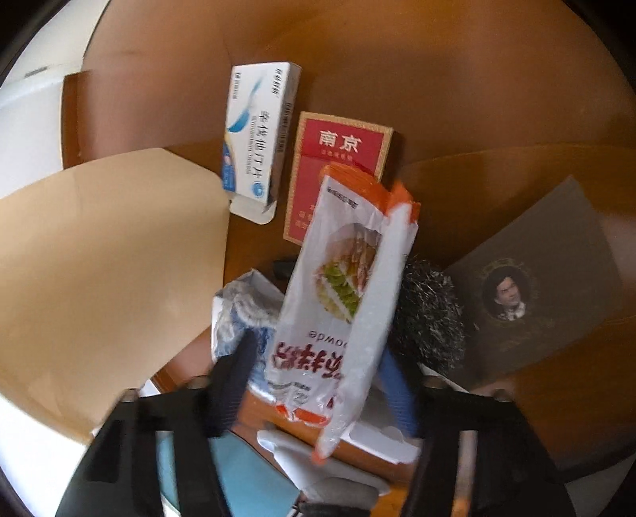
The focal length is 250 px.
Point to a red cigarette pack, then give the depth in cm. (338, 159), 15 cm
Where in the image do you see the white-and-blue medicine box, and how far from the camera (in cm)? (258, 135), 18 cm
